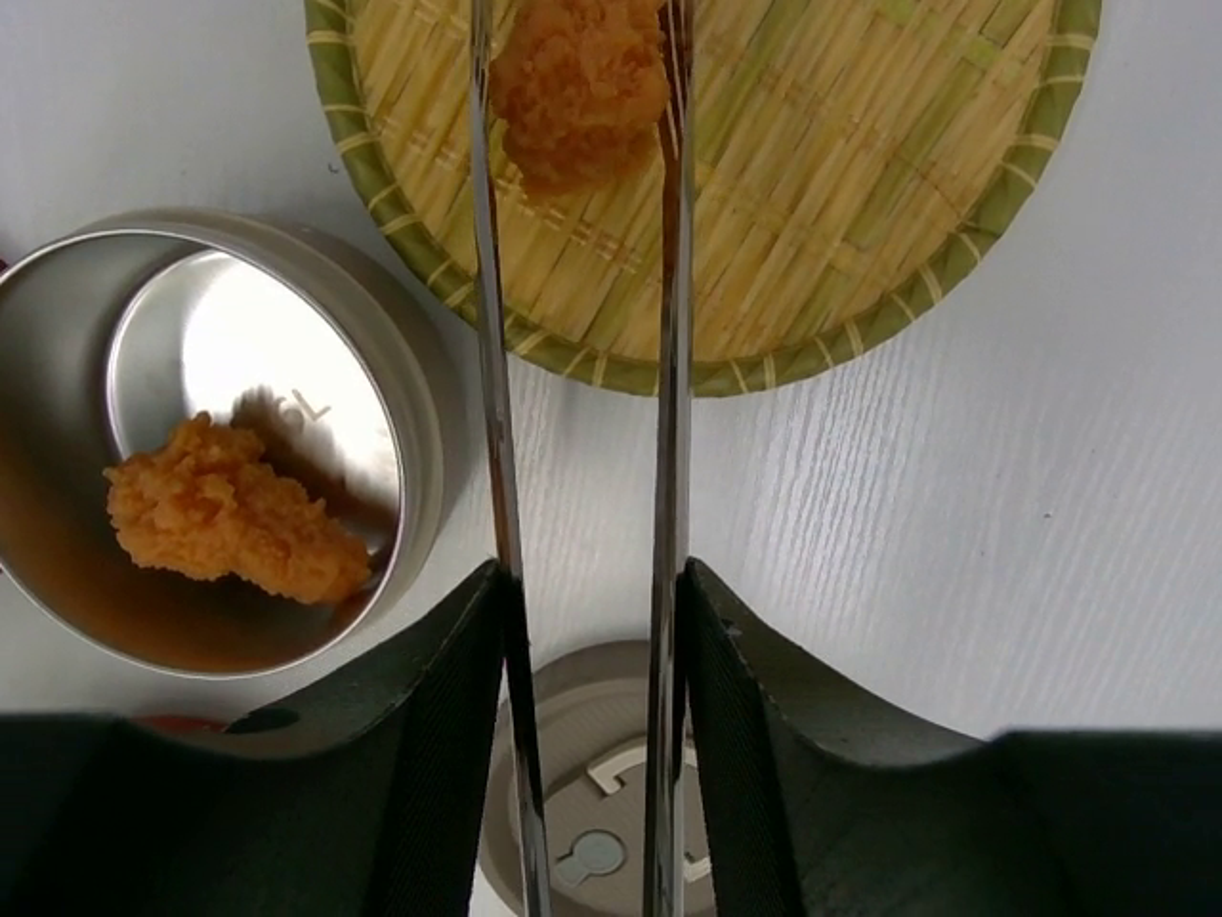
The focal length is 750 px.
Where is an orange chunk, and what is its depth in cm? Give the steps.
Location: (573, 86)
Endpoints: (491, 100), (665, 100)
Apparent size = 665 − 491 = 174 px
True size ≈ 3.6 cm
Depth = focal length × true size ÷ apparent size = 750 × 3.6 ÷ 174 = 15.5 cm
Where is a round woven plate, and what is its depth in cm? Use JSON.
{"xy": [860, 191], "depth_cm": 18.4}
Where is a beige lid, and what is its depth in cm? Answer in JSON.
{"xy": [583, 765], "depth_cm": 23.7}
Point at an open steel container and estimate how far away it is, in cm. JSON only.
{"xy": [424, 411], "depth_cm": 17.5}
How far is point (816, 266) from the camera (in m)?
0.188
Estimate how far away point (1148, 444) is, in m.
0.210
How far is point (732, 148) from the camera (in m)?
0.186
